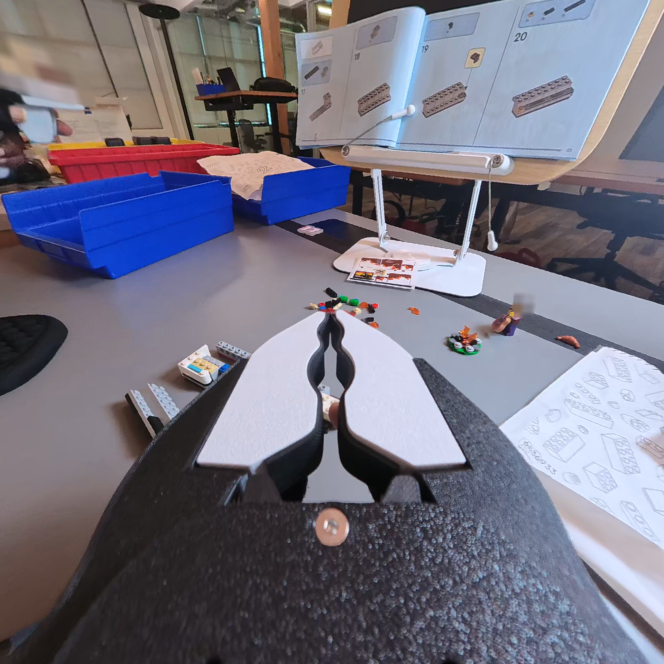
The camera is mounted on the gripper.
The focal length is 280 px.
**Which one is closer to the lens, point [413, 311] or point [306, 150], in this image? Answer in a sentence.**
The nearer to the camera, of point [413, 311] and point [306, 150], is point [413, 311].

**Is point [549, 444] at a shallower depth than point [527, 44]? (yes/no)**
Yes.

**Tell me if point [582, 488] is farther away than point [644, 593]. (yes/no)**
Yes.

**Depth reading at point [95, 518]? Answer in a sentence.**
The depth of point [95, 518] is 170 millimeters.

